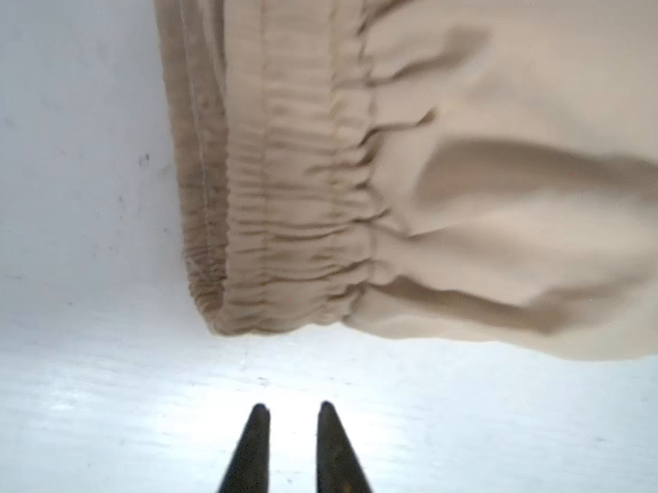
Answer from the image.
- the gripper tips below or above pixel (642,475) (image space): above
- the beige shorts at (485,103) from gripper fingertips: 117 millimeters
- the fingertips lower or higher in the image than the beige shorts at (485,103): lower
